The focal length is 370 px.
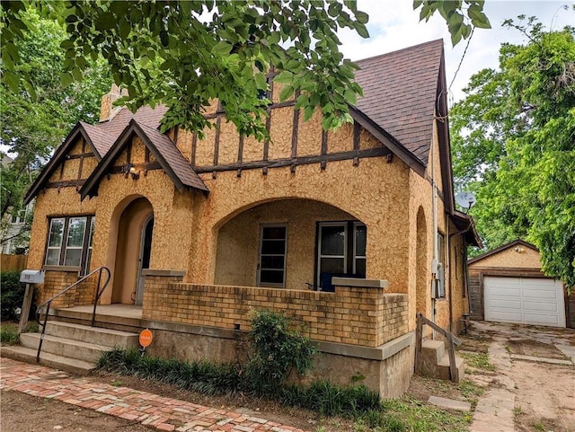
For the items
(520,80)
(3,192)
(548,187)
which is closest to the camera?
(548,187)

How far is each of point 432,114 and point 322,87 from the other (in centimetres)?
423

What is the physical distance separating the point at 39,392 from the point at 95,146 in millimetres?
7208

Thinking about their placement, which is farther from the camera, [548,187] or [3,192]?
[3,192]

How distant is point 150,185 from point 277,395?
18.8ft

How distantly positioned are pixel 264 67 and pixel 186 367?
4.51 m

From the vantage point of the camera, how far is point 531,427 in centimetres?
478

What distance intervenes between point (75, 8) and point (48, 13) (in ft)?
4.58

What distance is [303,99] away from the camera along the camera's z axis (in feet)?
12.8

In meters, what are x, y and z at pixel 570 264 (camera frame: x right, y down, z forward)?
(8.55, 1.46, 11.26)

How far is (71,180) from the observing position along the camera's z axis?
36.0 feet

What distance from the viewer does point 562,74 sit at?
11.4 metres

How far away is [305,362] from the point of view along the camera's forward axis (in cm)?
502

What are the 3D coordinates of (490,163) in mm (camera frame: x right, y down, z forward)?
(11462, -2935, 21031)

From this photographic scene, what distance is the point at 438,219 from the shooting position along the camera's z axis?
30.7 feet

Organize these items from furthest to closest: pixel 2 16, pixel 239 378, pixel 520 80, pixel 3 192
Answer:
pixel 3 192 > pixel 520 80 > pixel 239 378 > pixel 2 16

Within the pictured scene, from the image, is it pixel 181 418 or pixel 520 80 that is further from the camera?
pixel 520 80

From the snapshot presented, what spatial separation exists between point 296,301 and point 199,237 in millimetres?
3790

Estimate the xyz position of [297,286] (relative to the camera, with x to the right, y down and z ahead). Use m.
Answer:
(0.25, 1.69, 9.02)

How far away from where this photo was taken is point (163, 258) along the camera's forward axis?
8.23m

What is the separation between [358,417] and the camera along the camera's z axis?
4.55 meters

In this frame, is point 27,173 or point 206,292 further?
point 27,173

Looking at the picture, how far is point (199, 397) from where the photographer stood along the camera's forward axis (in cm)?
520
